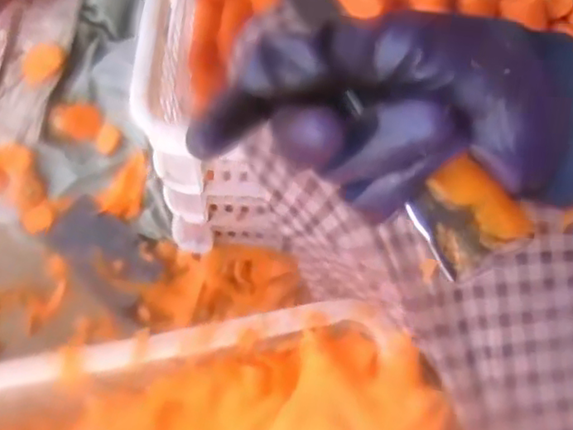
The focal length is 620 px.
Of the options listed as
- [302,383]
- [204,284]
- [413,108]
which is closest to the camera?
[413,108]

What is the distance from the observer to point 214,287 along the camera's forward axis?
0.760 meters

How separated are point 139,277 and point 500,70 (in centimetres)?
60.1

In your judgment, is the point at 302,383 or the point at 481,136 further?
the point at 302,383

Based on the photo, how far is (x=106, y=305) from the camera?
0.738m

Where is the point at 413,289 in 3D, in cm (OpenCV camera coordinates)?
(6.7, 3.7, 33.7)

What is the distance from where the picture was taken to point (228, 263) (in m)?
0.759

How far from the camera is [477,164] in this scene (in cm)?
23.3

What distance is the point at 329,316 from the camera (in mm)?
449

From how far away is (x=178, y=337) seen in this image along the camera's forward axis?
451 mm

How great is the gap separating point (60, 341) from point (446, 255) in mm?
583

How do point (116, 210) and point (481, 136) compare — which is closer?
point (481, 136)

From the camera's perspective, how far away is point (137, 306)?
746 mm

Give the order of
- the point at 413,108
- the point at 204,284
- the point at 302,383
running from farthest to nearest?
the point at 204,284 > the point at 302,383 > the point at 413,108

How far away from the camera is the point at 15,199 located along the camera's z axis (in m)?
0.781

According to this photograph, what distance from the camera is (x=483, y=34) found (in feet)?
0.727

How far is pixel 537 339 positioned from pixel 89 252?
0.562 meters

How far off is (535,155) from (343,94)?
0.076 meters

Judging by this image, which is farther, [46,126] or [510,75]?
[46,126]

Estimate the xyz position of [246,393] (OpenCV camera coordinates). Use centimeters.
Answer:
(-3.0, 13.1, 49.4)

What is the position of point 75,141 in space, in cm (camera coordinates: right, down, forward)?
(-27.8, -10.0, 82.1)

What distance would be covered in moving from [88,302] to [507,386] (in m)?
0.519

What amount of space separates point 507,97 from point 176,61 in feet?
1.601
